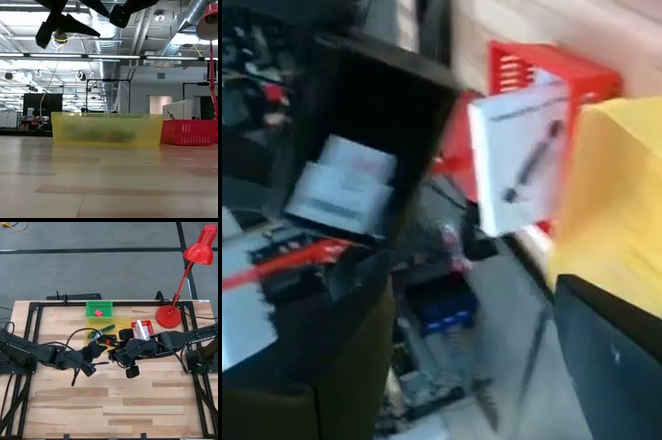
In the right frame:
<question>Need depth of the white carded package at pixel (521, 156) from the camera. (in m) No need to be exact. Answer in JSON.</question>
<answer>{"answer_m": 0.37}</answer>
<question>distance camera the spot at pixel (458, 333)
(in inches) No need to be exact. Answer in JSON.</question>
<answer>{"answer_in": 156}</answer>
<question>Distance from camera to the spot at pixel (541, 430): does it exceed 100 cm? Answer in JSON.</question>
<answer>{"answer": true}</answer>
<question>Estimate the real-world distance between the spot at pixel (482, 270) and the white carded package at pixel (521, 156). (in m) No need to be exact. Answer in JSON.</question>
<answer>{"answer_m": 2.98}</answer>
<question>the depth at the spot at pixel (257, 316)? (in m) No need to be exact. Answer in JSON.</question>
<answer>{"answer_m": 4.24}</answer>
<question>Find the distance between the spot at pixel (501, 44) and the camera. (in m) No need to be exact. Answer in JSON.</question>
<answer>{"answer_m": 0.37}</answer>
